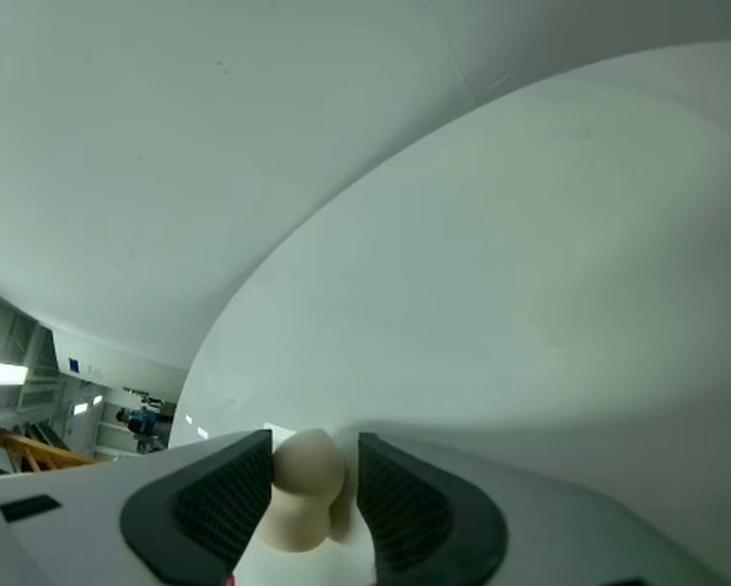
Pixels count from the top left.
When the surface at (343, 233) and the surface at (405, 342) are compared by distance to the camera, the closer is the surface at (405, 342).
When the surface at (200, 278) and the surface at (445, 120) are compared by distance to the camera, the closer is the surface at (445, 120).
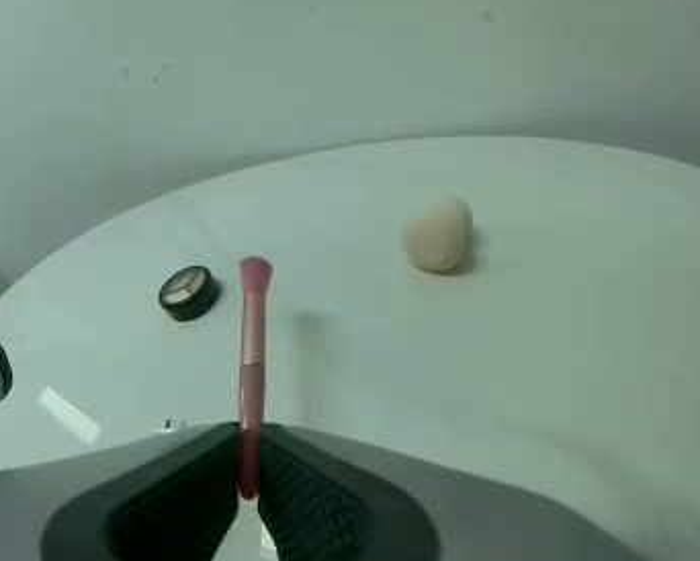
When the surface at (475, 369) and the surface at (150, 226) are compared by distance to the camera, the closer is the surface at (475, 369).
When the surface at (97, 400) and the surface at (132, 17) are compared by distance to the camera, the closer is the surface at (97, 400).
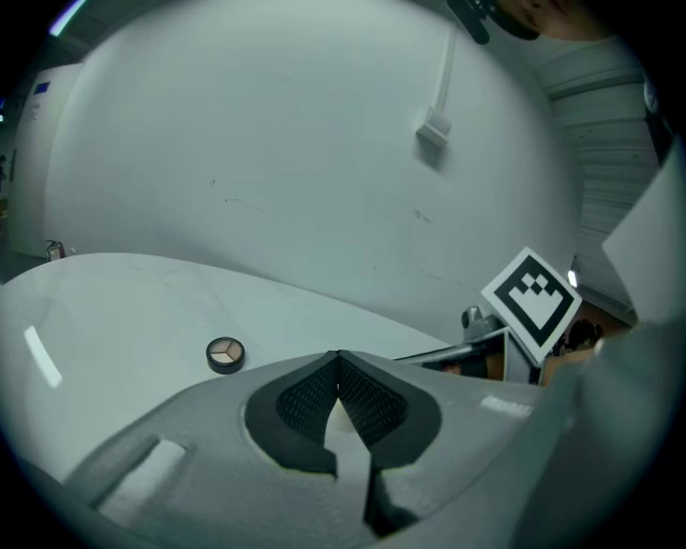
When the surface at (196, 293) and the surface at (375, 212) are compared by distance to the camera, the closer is the surface at (196, 293).
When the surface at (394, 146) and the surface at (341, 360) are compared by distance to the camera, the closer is the surface at (341, 360).
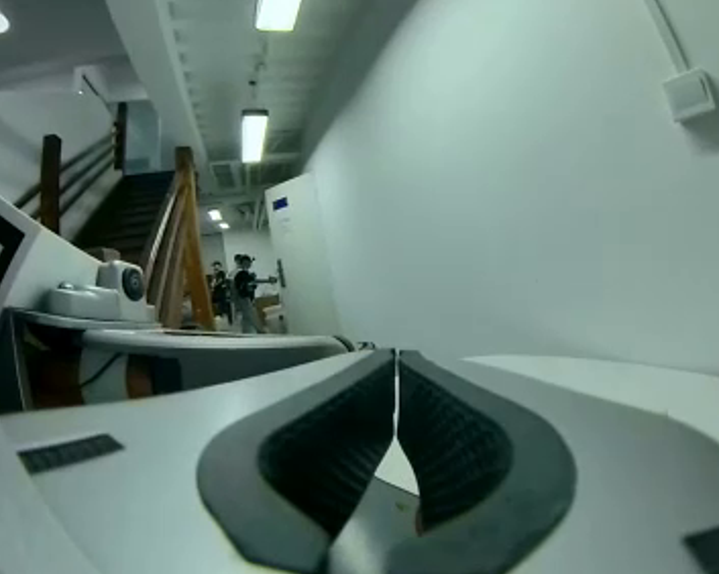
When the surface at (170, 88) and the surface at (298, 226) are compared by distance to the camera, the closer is the surface at (170, 88).
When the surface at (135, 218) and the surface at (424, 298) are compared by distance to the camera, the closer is the surface at (424, 298).
